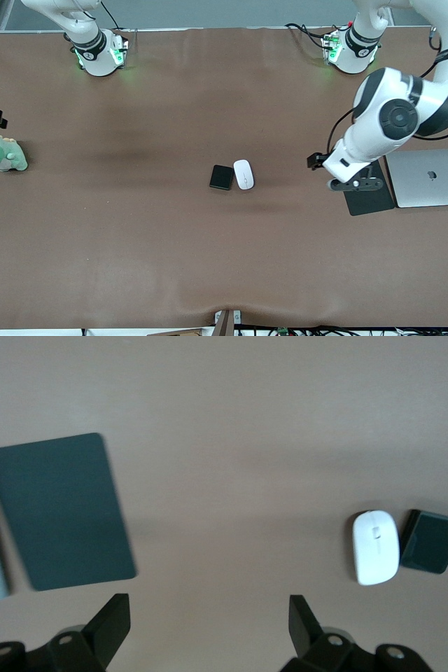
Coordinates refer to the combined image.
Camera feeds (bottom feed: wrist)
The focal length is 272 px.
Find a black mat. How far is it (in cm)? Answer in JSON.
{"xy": [66, 510], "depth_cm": 36.6}
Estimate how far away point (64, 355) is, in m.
0.322
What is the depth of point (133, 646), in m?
0.427
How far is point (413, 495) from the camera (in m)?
0.375
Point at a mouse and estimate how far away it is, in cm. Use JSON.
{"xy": [375, 546], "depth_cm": 36.8}
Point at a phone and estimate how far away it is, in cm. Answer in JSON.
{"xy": [425, 550], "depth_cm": 38.5}
